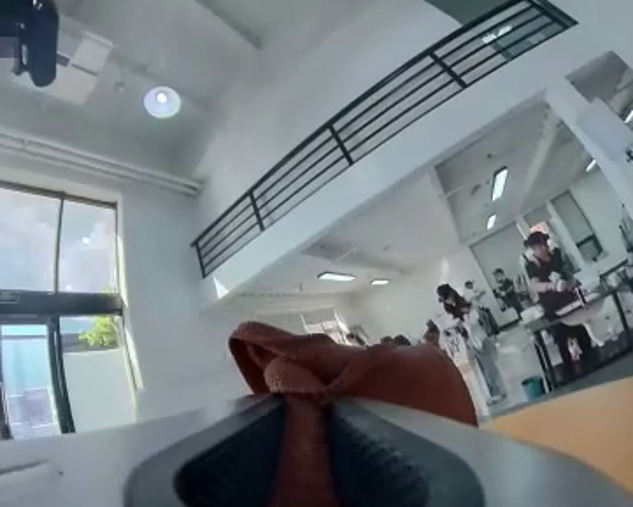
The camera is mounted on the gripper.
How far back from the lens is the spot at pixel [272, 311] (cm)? ~523 cm
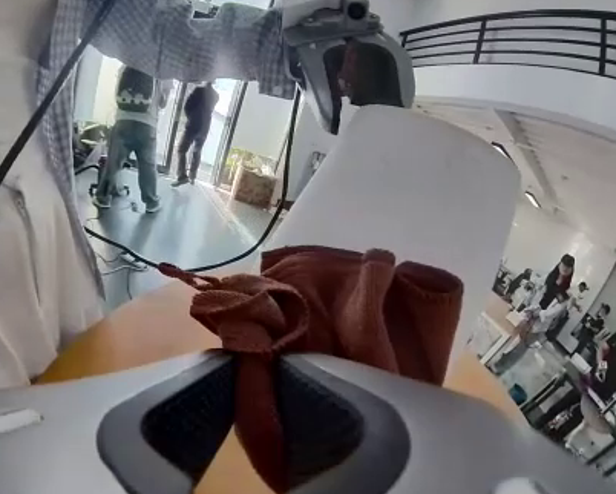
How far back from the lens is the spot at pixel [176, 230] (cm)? ~191 cm
